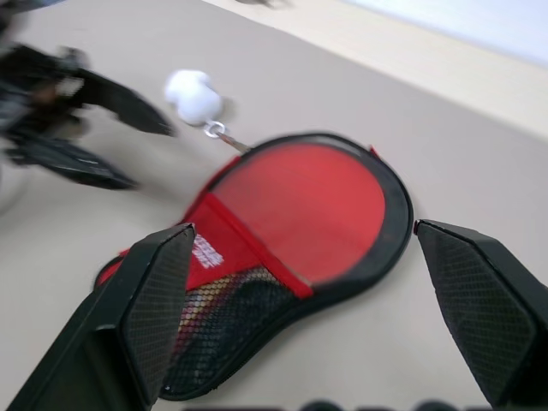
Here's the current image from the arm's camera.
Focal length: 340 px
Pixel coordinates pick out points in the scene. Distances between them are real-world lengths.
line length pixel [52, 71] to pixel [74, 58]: 0.021 meters
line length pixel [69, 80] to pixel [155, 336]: 0.228 meters
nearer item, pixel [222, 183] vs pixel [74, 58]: Pixel [74, 58]
